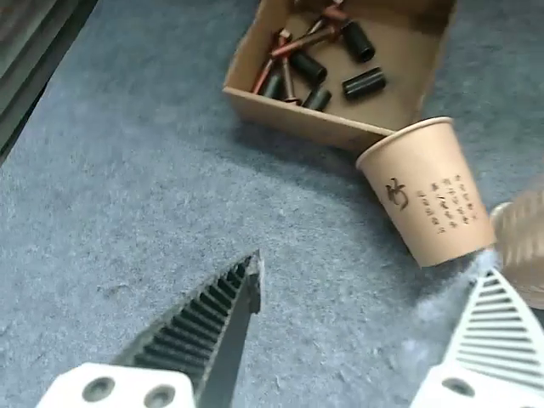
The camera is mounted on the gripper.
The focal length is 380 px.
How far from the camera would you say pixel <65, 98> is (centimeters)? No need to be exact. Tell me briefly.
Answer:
Pixel <65, 98> is at a depth of 42 centimeters.
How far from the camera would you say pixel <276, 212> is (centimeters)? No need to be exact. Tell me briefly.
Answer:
Pixel <276, 212> is at a depth of 33 centimeters.
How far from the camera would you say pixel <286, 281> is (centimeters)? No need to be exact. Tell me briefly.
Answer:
Pixel <286, 281> is at a depth of 31 centimeters.
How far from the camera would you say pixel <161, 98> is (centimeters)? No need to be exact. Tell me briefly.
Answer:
Pixel <161, 98> is at a depth of 39 centimeters.
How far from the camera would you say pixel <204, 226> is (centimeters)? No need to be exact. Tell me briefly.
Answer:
Pixel <204, 226> is at a depth of 34 centimeters.
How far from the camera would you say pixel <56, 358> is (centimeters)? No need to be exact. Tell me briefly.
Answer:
Pixel <56, 358> is at a depth of 33 centimeters.
